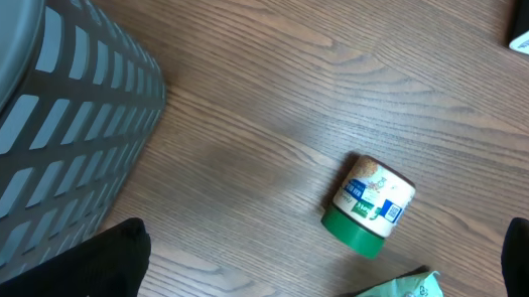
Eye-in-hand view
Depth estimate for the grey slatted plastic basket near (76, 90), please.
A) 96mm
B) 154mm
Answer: B) 154mm
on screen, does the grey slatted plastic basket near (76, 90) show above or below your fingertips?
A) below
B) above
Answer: B) above
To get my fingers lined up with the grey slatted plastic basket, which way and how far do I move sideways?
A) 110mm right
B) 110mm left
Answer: B) 110mm left
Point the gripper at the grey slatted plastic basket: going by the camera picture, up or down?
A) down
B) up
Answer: B) up
